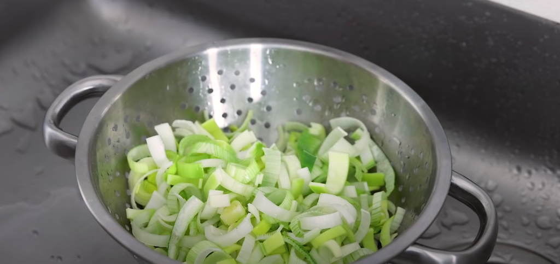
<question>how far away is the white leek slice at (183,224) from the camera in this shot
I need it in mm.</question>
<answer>~448 millimetres</answer>
